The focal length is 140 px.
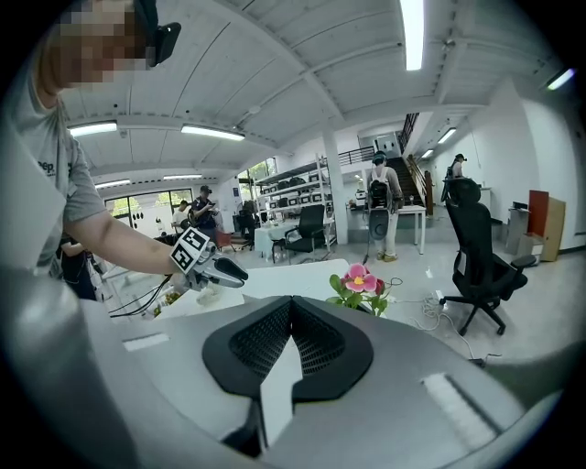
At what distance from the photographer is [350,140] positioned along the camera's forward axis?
7763 millimetres

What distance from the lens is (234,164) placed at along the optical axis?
4.51 m

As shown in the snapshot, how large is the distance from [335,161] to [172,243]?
13.295 ft

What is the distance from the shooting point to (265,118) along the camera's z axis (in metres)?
2.38

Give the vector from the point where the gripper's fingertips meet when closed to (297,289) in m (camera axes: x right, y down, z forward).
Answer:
(0.015, 0.166, 0.358)

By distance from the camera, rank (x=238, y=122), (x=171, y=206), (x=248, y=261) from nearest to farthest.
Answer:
(x=238, y=122) < (x=248, y=261) < (x=171, y=206)

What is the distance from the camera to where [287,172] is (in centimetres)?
318.9

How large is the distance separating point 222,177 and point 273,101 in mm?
4341

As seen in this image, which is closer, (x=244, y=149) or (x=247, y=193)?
(x=244, y=149)

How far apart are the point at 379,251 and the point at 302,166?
2.25 metres

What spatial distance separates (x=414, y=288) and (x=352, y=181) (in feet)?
27.32

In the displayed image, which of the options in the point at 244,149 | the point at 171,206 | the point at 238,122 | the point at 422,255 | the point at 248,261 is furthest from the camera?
the point at 171,206

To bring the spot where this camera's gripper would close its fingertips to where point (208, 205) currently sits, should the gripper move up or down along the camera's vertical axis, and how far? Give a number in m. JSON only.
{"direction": "up", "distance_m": 0.463}

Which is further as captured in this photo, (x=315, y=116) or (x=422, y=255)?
(x=315, y=116)

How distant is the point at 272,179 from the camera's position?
362.8cm

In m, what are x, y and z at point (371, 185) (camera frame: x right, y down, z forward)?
(1.047, -0.574, 1.708)

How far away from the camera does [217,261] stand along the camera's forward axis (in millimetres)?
324

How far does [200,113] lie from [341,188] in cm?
316.1

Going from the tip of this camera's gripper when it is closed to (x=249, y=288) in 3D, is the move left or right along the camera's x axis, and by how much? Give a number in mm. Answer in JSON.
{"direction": "left", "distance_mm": 173}

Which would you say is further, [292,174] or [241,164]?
[241,164]

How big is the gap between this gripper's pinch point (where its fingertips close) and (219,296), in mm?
484

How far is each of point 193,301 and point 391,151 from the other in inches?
430.32

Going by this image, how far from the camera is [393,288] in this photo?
130.3 centimetres

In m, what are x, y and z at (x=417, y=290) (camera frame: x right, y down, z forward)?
(1.333, 0.693, 1.132)

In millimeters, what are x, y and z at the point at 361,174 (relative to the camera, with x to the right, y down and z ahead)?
(4187, -3341, 7912)

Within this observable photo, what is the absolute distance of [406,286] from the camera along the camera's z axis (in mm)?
1255

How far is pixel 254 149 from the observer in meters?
3.78
